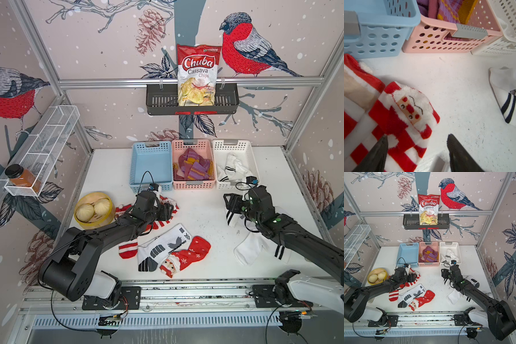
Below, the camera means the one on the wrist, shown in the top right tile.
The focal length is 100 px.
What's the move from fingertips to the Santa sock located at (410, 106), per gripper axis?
left: 0.7cm / up: 0.8cm / forward: 3.5cm

